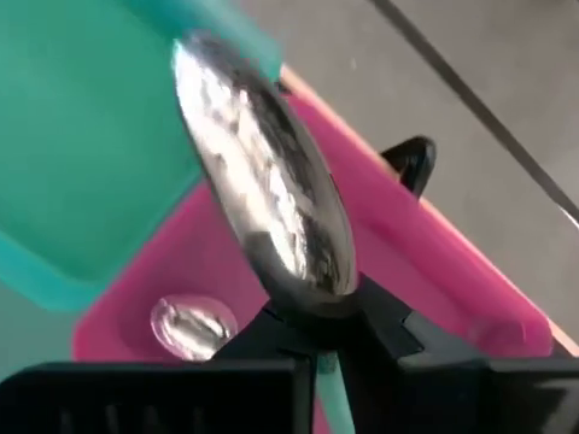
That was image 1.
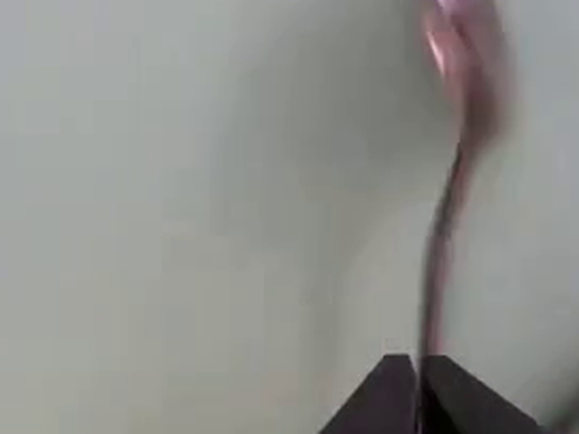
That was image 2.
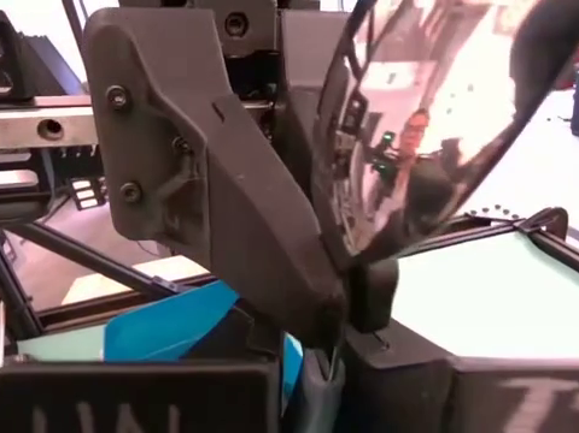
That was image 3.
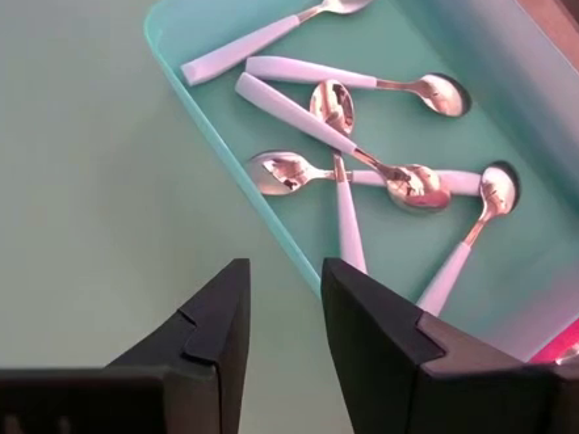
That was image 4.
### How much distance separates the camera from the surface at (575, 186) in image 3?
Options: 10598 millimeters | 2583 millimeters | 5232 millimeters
2583 millimeters

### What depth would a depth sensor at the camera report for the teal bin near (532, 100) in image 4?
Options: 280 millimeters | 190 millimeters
280 millimeters

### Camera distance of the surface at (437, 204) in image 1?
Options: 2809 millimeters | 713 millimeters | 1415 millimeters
1415 millimeters

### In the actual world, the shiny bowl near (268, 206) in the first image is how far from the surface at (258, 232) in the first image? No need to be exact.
5 millimeters.

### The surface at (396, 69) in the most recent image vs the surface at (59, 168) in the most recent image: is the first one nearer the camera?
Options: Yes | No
No

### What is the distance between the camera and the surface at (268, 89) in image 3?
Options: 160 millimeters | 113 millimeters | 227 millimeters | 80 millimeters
113 millimeters

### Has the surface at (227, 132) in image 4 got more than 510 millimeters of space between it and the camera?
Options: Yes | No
No

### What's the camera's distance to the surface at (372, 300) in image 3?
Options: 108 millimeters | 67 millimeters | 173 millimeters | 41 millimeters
67 millimeters

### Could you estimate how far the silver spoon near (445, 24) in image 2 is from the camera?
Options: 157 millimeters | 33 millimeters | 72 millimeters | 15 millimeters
157 millimeters

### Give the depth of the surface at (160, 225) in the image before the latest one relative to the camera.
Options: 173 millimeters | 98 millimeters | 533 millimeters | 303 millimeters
98 millimeters

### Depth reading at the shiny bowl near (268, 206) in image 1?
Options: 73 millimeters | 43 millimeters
73 millimeters

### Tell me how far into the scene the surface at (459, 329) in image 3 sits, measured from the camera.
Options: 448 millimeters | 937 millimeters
448 millimeters

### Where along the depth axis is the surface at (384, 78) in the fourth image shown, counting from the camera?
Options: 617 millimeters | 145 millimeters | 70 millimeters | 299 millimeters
299 millimeters

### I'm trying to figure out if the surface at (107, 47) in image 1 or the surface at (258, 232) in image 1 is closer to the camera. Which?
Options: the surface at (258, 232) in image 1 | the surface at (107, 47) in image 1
the surface at (258, 232) in image 1

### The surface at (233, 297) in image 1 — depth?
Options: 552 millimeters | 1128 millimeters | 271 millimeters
271 millimeters

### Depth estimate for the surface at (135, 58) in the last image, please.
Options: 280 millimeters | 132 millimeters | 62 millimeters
280 millimeters

